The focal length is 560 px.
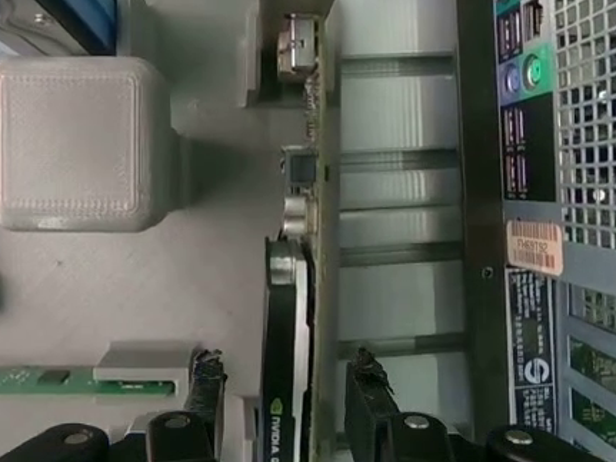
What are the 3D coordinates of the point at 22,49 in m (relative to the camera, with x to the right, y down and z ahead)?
(-0.087, -0.055, 0.162)

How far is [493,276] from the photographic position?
23.4 cm

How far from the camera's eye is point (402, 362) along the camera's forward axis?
0.810ft

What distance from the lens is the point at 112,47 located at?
18.3 cm

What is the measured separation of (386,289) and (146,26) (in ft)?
0.476

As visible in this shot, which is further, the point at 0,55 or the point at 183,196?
the point at 183,196

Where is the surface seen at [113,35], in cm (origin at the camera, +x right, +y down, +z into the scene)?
(-6.6, -6.6, 18.3)

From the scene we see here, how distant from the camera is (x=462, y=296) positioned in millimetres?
247

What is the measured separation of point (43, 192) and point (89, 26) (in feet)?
0.311

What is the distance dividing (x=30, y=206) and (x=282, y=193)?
0.494 ft

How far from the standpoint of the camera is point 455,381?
0.817 feet

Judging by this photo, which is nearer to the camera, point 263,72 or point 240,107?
point 263,72

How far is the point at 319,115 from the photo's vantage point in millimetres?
155

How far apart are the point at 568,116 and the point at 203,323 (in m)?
0.154

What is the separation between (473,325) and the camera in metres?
0.238

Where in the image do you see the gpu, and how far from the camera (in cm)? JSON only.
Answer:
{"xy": [283, 328], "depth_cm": 16.0}

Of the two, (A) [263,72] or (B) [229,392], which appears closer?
(A) [263,72]

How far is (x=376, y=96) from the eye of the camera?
0.239 m

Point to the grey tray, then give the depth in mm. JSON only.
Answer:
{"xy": [92, 301], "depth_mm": 226}
